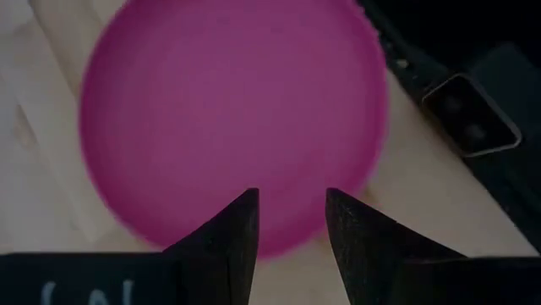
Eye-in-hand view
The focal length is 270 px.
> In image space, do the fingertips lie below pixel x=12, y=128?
Yes.
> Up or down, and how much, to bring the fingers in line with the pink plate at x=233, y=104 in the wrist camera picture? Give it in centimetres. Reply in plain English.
Move 2.4 centimeters up.
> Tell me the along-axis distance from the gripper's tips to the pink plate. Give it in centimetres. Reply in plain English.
9.2 centimeters along the approach axis.
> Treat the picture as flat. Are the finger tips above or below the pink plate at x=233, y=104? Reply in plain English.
The finger tips appear below the pink plate at x=233, y=104 in the picture.
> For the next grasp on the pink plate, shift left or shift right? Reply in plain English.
Pretty sure it's left.
